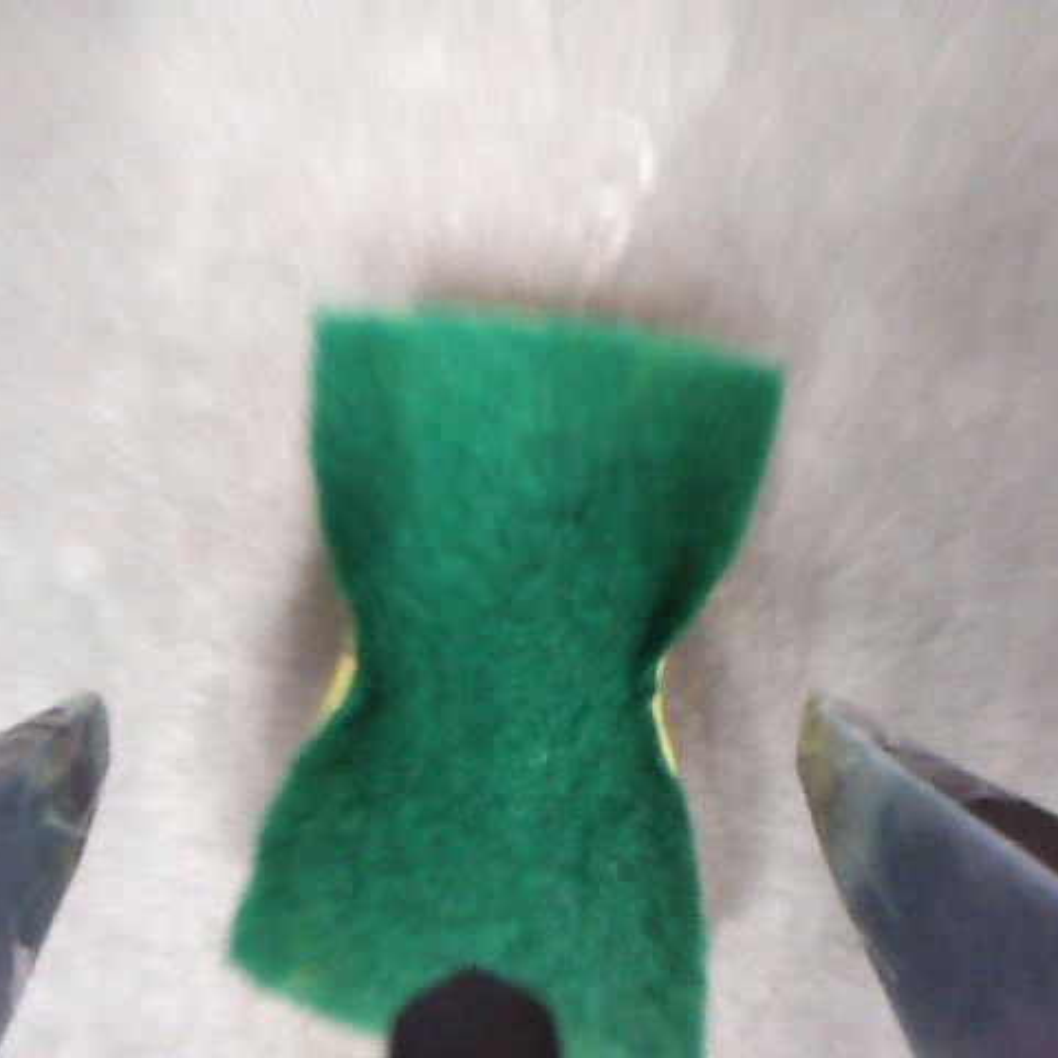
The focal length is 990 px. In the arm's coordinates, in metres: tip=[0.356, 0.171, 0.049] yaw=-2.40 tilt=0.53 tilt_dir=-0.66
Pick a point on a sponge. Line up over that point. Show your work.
Sponge: at (505, 774)
Where the gripper would land: (458, 717)
Offset right in the image ≈ 0.007 m
Offset up in the image ≈ -0.007 m
Image right, in the arm's axes = (cos(yaw), sin(yaw)) = (cos(-2.40), sin(-2.40)) = (-0.737, -0.675)
Image up, in the arm's axes = (-sin(yaw), cos(yaw)) = (0.675, -0.737)
Move = offset right × image right + offset up × image up = 0.007 × (-0.737, -0.675) + (-0.007) × (0.675, -0.737) = (-0.010, 0.000) m
Goal = tip + move = (0.356, 0.171) + (-0.010, 0.000) = (0.346, 0.171) m
Distance to move = √((-0.010)² + 0.000²) = 0.010 m
Already lined up (within 0.02 m)? 0.010 < 0.02, so yes
